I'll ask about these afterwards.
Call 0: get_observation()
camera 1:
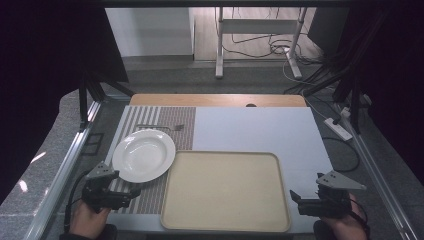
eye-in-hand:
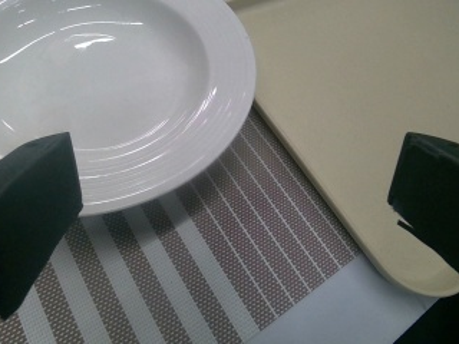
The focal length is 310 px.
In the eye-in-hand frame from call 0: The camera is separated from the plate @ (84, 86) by 8.3 inches.
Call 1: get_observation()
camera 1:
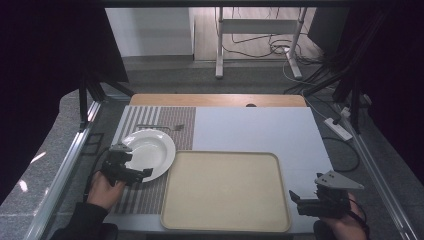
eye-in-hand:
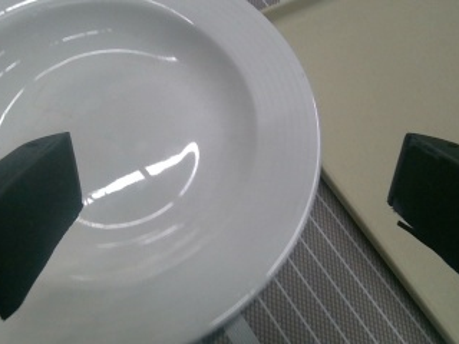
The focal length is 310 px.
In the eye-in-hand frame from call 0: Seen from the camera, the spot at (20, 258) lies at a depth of 2.5 inches.
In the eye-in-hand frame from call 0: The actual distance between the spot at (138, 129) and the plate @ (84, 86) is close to 2.0 inches.
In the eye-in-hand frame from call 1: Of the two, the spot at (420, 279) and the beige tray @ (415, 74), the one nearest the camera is the spot at (420, 279).
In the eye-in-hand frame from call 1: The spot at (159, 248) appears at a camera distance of 5.7 inches.
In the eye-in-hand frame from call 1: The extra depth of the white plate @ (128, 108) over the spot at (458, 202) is 4.0 inches.
